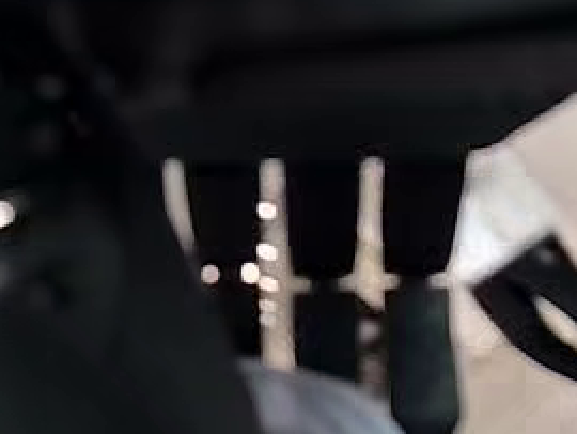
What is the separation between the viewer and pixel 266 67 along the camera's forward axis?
7.0 cm

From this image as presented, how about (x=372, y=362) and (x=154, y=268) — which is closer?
(x=154, y=268)

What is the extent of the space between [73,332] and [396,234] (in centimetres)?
7.6

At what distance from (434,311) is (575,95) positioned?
6.9 centimetres

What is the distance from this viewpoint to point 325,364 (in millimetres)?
138

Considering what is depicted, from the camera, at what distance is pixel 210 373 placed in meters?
0.075

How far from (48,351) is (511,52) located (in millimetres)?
56

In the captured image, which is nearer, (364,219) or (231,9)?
(231,9)

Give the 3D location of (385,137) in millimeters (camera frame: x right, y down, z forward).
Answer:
(12, -10, 85)

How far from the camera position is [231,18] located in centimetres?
6.3

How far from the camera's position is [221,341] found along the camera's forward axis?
0.259 feet

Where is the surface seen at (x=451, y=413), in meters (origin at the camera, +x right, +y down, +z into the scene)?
(0.037, 0.045, 0.141)

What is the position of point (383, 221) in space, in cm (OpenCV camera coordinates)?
(1.8, 0.1, 12.4)

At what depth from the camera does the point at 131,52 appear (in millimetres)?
67

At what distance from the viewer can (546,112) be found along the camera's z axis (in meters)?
0.082

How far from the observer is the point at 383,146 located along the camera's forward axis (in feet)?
0.285

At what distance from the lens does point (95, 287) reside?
6.5 cm

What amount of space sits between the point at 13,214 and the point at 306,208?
0.206 feet

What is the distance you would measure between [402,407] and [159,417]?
0.082 meters

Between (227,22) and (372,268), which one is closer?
(227,22)
